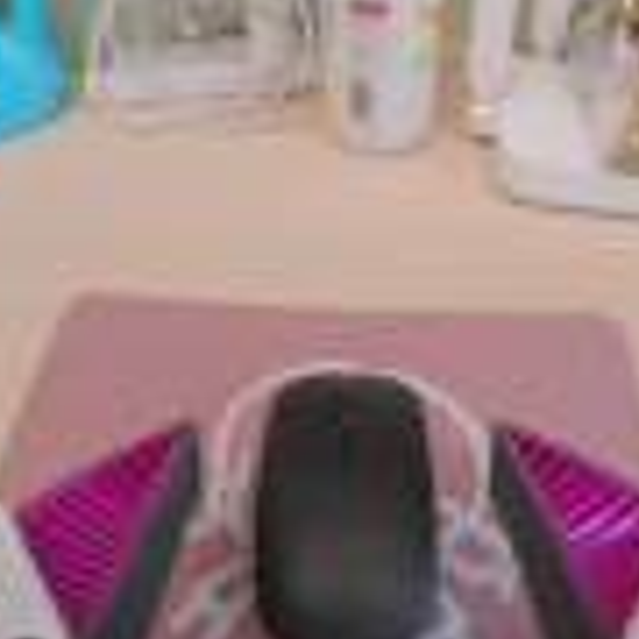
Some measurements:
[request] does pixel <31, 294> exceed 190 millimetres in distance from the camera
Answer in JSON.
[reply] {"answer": true}
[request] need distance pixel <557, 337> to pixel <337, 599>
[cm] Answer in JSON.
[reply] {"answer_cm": 15.9}
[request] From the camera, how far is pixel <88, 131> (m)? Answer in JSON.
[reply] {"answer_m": 0.395}
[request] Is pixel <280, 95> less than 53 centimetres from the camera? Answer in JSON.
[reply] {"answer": true}
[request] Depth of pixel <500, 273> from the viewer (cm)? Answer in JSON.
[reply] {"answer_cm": 29.5}
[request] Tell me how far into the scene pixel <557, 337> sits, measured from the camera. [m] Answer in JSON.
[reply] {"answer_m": 0.265}
